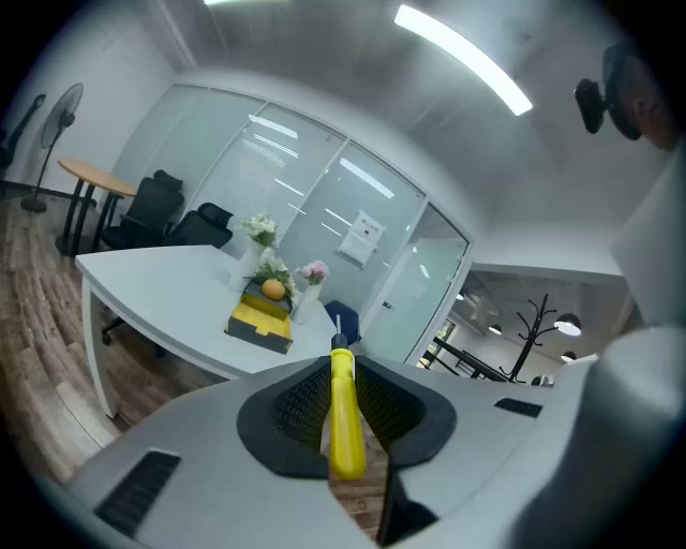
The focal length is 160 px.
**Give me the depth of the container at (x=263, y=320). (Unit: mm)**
555 mm, roughly.

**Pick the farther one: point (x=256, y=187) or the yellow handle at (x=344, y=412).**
Point (x=256, y=187) is further.

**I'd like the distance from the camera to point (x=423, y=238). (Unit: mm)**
Depth: 2051 mm.

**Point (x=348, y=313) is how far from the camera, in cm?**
143.9 cm or so.

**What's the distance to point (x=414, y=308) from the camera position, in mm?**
That's 2095 mm.

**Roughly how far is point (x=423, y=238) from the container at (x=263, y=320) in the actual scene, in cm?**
Approximately 217.0 cm.

